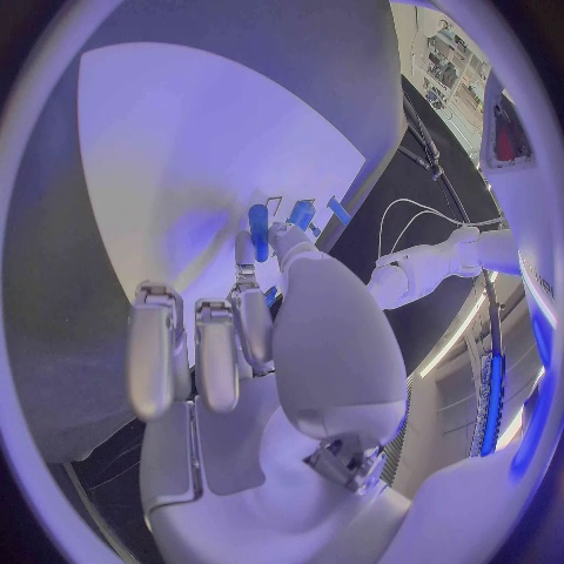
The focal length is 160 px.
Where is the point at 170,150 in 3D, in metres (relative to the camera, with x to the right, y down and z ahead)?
(-0.050, -0.050, 0.056)

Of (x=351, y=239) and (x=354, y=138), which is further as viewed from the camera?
(x=351, y=239)

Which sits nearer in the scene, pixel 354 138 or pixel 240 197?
pixel 240 197

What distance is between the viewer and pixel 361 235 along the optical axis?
2.254ft

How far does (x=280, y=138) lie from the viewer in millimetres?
99

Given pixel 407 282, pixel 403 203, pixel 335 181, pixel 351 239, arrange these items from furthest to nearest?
pixel 351 239 → pixel 403 203 → pixel 407 282 → pixel 335 181

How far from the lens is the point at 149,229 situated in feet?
0.24

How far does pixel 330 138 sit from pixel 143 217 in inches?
7.02

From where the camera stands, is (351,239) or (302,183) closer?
(302,183)

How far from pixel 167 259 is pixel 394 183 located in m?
0.78

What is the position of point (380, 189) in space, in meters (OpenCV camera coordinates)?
(0.452, -0.319, 0.561)

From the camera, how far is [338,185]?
245 millimetres

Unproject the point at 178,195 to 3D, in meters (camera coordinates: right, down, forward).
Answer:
(-0.055, -0.039, 0.075)

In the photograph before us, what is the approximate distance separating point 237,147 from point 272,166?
0.126 ft

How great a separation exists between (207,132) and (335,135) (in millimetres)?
145

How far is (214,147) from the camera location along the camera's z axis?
0.07 metres

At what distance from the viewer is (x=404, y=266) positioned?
30.7cm

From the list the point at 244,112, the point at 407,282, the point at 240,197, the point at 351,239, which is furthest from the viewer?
the point at 351,239

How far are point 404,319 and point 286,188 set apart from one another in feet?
3.52

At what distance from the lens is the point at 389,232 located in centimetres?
59.9

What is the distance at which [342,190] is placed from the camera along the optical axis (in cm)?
28.0

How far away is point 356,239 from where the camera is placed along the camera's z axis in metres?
0.71

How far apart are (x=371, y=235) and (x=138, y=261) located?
80.4 cm
